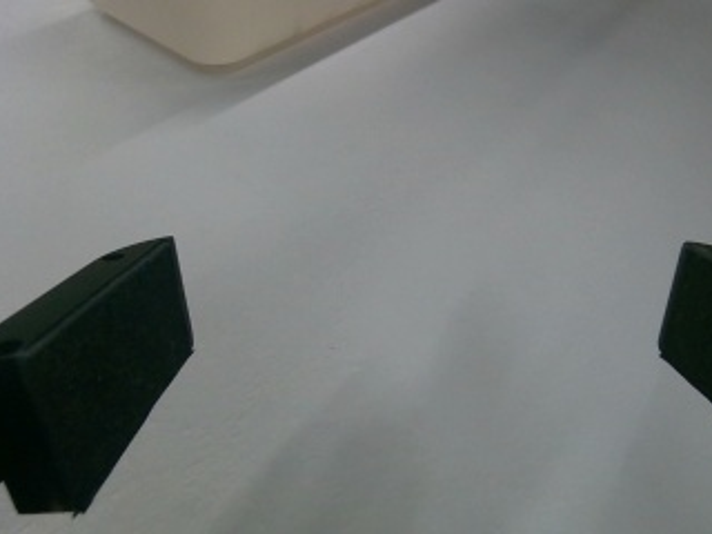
Operator: Point to the bin. Don't guess: give 'NOT_FOUND' if it isn't shown.
Robot: (230, 27)
